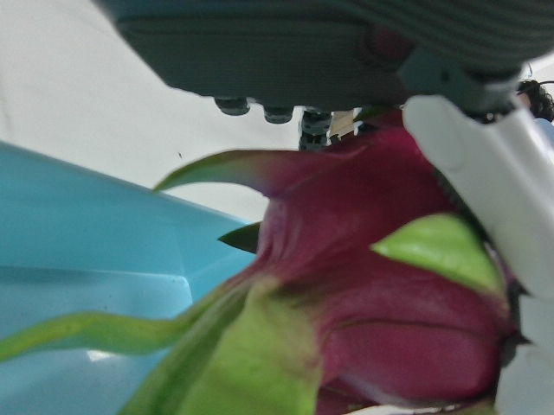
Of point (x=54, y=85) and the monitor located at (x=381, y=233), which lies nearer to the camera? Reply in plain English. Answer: I can't tell, because I don't see any monitor.
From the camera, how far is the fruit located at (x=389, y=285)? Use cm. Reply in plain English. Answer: I'd say 9.8 centimetres.
